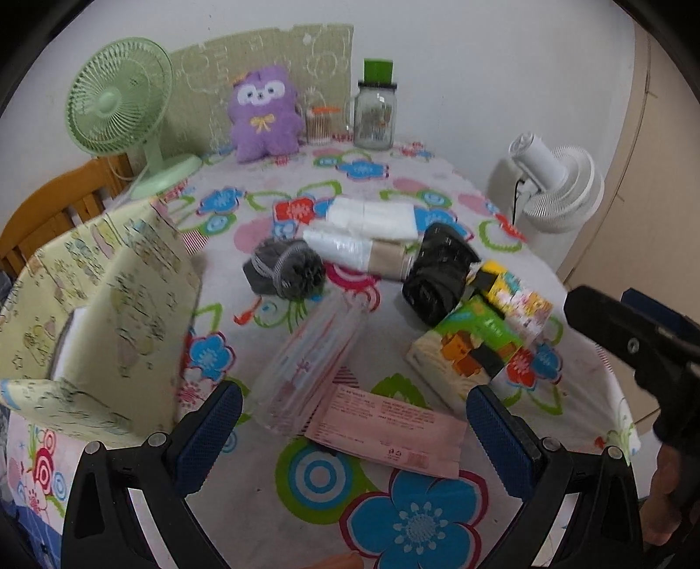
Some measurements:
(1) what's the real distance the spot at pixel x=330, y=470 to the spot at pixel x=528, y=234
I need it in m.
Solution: It comes to 1.12 meters.
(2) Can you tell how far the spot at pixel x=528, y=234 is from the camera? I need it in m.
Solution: It's about 0.90 meters away.
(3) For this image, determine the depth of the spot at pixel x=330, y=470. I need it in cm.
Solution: The spot at pixel x=330, y=470 sits about 13 centimeters away.
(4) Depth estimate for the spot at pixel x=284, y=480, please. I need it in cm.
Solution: Estimated at 13 centimeters.
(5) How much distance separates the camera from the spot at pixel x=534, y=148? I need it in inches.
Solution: About 18 inches from the camera.
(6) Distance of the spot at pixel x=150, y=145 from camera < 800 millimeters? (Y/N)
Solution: Y
